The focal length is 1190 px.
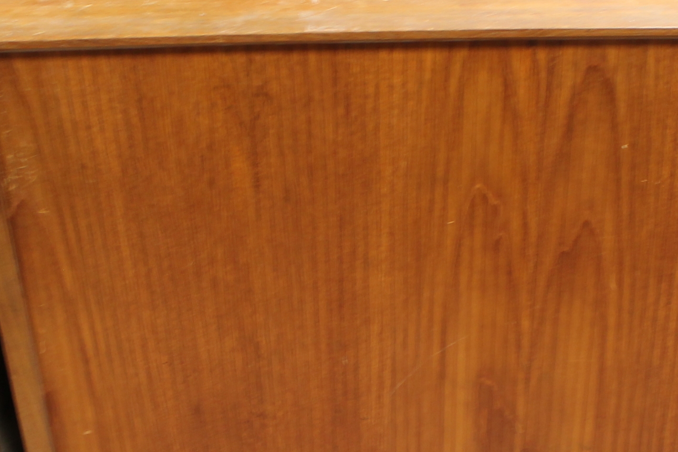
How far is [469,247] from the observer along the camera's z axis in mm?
953

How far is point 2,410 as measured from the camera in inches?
44.0

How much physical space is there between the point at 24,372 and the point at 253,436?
0.20 m

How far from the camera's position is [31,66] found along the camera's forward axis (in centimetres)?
89

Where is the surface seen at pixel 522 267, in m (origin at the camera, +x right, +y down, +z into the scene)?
(0.15, 0.03, 0.96)

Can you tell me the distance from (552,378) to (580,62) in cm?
28

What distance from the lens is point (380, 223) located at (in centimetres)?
94

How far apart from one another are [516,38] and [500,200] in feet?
0.43

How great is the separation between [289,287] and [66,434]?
252 mm

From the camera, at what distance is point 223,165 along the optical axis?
92 cm

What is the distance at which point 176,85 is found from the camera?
90 cm

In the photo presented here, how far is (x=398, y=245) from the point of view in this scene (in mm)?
951

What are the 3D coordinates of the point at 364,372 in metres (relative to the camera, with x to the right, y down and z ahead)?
(0.02, 0.13, 1.01)

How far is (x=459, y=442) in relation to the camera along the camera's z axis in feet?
3.43

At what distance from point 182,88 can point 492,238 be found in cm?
27

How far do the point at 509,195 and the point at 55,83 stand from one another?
355mm

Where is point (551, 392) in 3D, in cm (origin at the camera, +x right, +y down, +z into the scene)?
(18, 14, 102)

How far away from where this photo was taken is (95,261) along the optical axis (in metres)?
0.96
